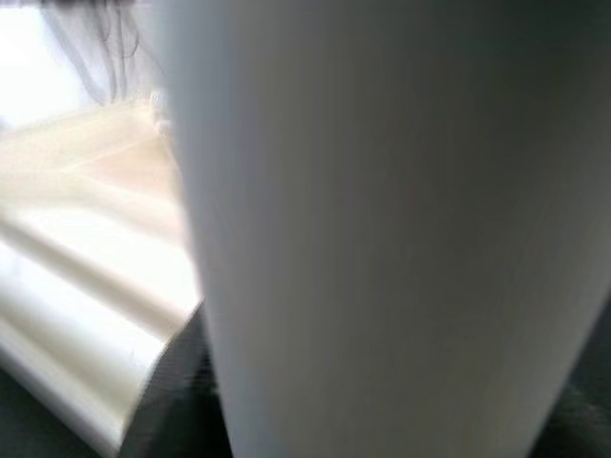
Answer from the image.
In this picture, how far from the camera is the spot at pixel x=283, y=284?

5.3 centimetres.

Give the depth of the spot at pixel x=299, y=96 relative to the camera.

4.4 centimetres.

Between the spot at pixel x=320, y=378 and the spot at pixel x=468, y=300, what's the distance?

2.4 centimetres.

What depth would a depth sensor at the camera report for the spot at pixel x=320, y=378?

5.7 centimetres.

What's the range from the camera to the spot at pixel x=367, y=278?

4.8 centimetres.

